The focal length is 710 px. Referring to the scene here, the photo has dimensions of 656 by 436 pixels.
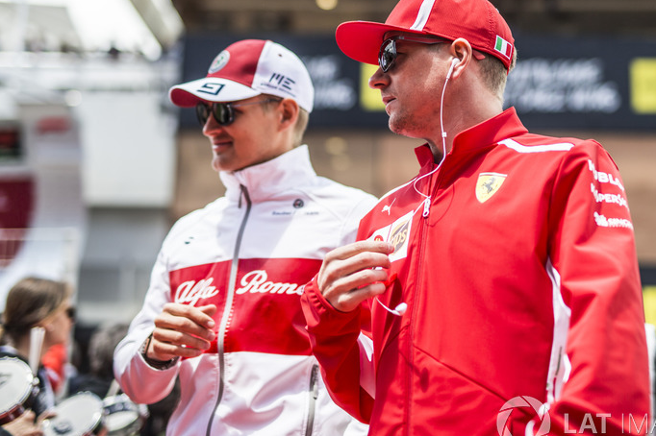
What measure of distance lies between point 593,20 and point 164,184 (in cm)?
963

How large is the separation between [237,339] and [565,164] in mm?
1225

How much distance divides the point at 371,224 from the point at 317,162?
7266 millimetres

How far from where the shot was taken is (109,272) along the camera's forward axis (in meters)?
14.1

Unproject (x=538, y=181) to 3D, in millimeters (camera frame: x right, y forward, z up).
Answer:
(449, 1499, 79)

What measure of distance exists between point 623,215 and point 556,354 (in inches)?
12.6

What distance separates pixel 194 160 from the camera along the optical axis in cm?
944

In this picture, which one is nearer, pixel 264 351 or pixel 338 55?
pixel 264 351

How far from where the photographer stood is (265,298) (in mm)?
2288

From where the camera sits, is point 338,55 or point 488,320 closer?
point 488,320

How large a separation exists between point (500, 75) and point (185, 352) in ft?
3.99

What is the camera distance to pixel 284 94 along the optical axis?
8.82 ft

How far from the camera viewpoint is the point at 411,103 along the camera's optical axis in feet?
6.18

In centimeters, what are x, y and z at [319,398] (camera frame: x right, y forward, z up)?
(-3, 222, -56)

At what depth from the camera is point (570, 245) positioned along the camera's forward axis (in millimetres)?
1360

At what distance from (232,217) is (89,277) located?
40.9 ft

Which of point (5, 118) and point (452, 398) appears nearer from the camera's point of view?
point (452, 398)

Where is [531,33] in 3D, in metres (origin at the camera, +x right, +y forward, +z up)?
(2.98, 10.24, 2.71)

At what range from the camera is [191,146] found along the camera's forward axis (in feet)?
30.9

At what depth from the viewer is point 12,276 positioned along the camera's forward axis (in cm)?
831

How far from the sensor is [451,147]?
180cm

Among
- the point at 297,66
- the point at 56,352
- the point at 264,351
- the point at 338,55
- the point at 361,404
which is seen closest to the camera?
the point at 361,404

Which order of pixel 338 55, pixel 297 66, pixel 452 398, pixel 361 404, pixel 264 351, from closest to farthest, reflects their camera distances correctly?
1. pixel 452 398
2. pixel 361 404
3. pixel 264 351
4. pixel 297 66
5. pixel 338 55
